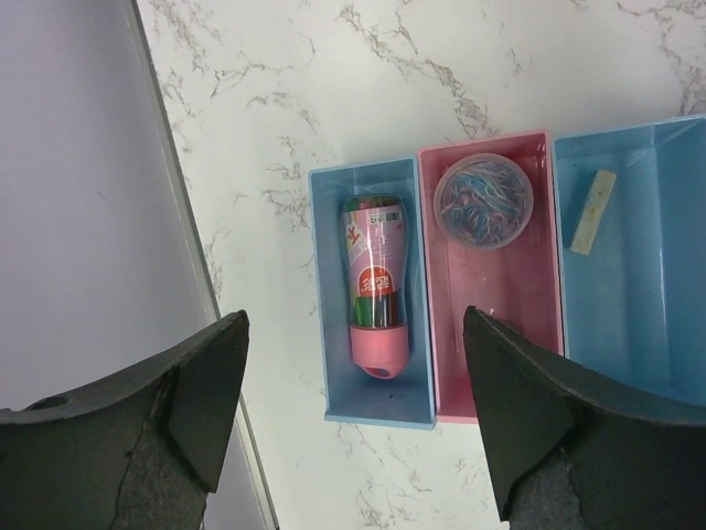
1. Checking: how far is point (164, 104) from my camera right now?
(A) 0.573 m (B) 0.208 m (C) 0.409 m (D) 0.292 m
(C)
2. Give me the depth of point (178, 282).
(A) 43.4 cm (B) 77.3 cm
(A)
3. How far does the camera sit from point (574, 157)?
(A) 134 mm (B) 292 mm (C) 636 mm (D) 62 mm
(B)
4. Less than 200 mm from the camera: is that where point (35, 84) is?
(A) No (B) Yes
(A)
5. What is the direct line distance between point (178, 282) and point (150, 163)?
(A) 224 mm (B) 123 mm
(B)
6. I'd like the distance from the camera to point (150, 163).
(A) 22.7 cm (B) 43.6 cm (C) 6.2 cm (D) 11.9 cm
(B)
